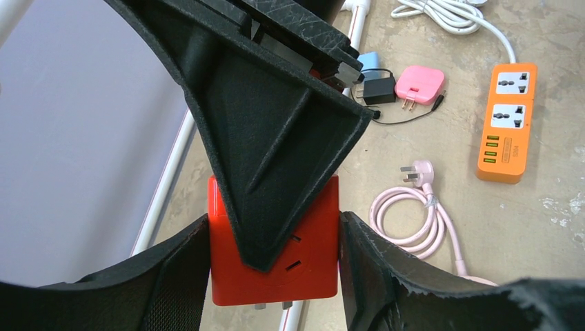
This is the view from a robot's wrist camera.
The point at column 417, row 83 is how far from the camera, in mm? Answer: 462 millimetres
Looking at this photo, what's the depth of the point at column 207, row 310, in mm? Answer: 499 millimetres
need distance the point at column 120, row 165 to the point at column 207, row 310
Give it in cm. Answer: 33.9 centimetres
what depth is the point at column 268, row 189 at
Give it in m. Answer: 0.114 metres
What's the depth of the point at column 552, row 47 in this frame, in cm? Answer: 40.6 centimetres
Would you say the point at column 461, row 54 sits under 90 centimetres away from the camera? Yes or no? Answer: Yes
